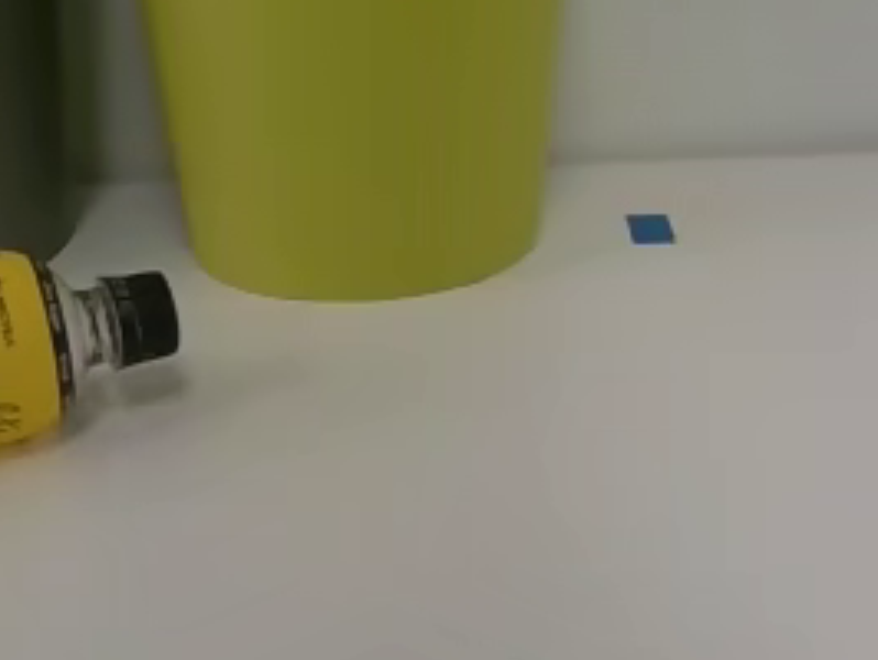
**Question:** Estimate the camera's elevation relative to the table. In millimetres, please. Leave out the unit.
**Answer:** 208

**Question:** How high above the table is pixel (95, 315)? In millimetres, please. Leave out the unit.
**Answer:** 40

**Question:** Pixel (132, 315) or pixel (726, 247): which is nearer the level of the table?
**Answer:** pixel (726, 247)

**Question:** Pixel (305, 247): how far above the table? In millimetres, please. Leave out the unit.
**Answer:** 23

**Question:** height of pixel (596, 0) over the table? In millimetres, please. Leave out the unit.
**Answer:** 85

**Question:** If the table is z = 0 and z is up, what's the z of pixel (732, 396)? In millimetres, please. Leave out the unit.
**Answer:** 0

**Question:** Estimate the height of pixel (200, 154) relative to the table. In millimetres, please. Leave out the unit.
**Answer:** 57

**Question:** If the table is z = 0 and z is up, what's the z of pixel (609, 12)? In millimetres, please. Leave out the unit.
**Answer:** 78

